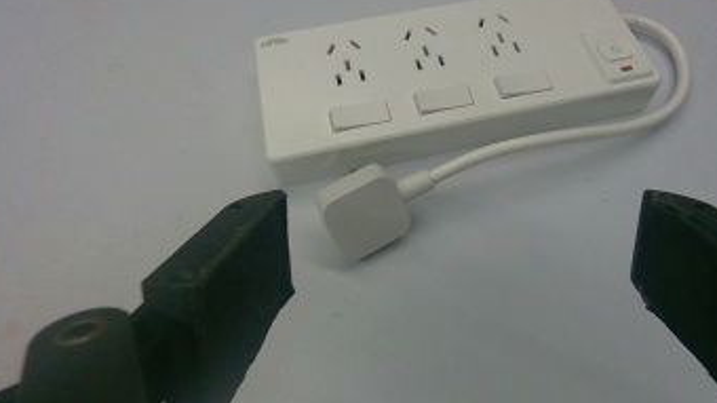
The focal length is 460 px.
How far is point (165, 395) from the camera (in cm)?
6.7
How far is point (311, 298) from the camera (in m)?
0.212
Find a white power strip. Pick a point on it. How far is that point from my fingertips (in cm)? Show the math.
Where the fingertips would meet: at (455, 214), depth: about 11.2 cm
White power strip: at (401, 87), depth: about 24.1 cm
Ahead = object depth - fingertip depth = 24.1 - 11.2 = 12.9 cm
Right of the fingertips: about -1.8 cm
Down from the fingertips: about -5.9 cm
Total distance = sqrt(ahead^2 + right^2 + down^2) = sqrt(12.9^2 + (-1.8)^2 + (-5.9)^2) = 14.3 cm
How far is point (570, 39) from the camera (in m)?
0.259
